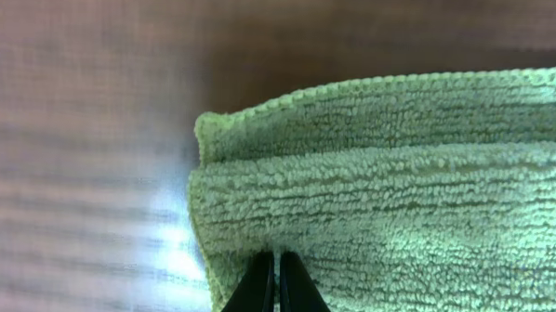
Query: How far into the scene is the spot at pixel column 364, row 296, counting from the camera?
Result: The z-distance from the camera to the spot at pixel column 364, row 296 is 3.4 inches.
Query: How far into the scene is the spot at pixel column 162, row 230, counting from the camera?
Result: The z-distance from the camera to the spot at pixel column 162, row 230 is 3.7 inches.
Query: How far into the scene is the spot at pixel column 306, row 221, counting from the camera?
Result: The z-distance from the camera to the spot at pixel column 306, row 221 is 3.2 inches.
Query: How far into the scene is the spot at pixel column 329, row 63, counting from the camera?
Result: The z-distance from the camera to the spot at pixel column 329, row 63 is 3.2 inches.
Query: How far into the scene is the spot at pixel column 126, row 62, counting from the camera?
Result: The z-distance from the camera to the spot at pixel column 126, row 62 is 3.2 inches.
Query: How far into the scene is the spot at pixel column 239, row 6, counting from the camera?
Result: The z-distance from the camera to the spot at pixel column 239, row 6 is 3.0 inches.
